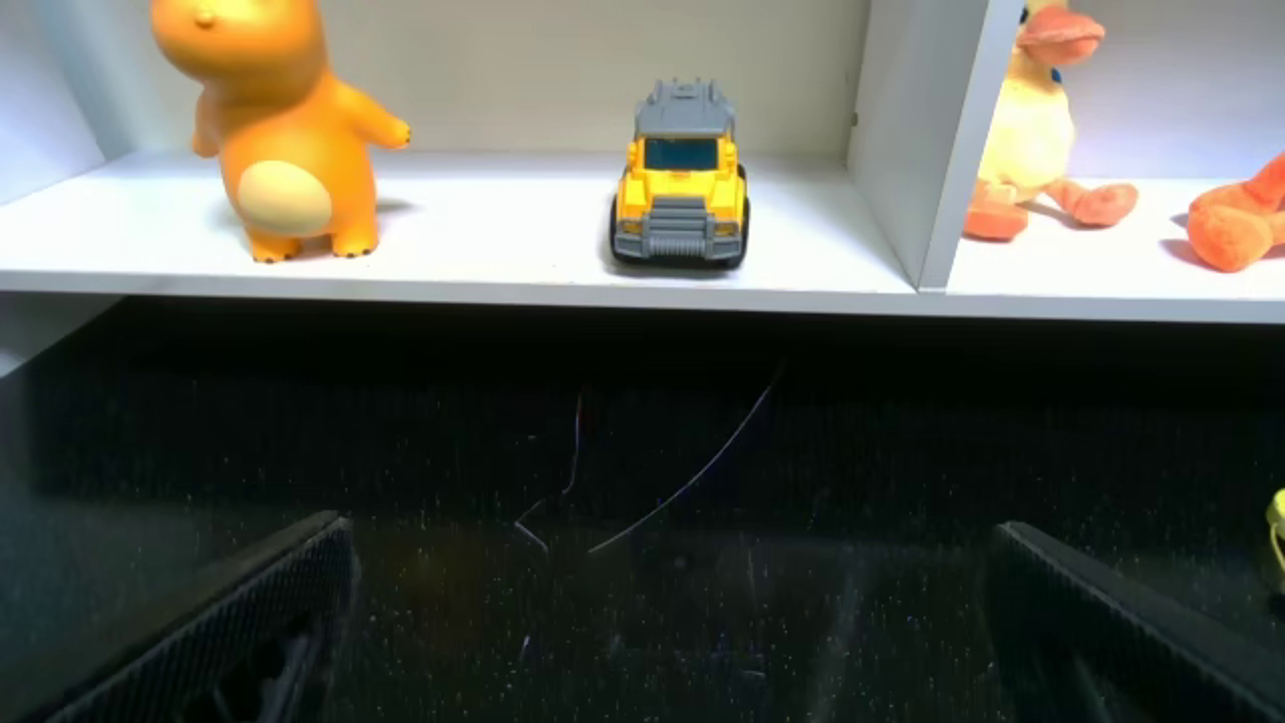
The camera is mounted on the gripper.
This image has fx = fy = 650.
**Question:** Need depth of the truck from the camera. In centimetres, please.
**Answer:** 28.4 cm

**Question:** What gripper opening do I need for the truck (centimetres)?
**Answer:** 5.5 cm

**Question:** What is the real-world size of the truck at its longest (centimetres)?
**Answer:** 8.1 cm

